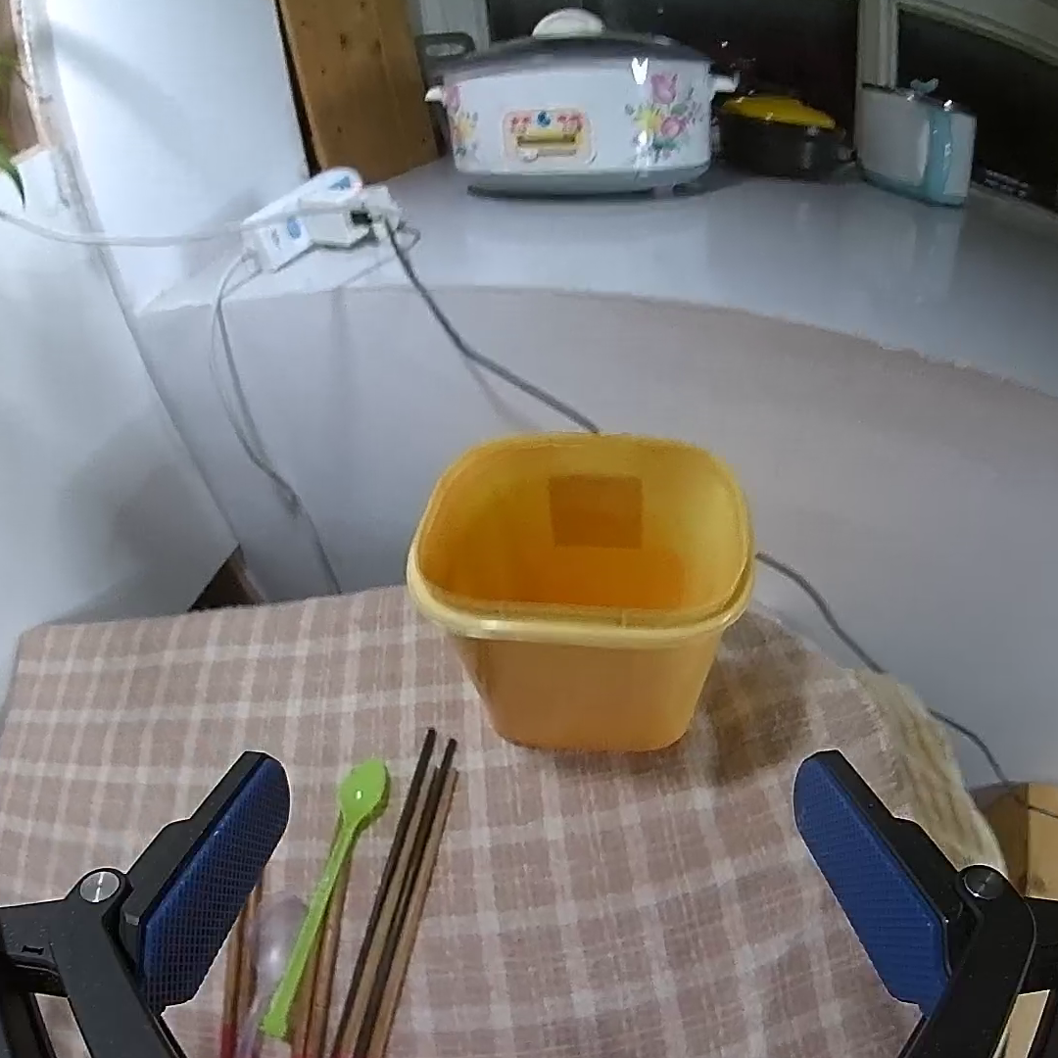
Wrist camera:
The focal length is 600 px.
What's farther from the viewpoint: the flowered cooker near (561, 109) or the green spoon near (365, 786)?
flowered cooker
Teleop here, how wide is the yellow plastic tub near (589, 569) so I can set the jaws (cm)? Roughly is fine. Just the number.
14
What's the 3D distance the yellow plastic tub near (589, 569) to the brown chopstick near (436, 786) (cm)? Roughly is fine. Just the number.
15
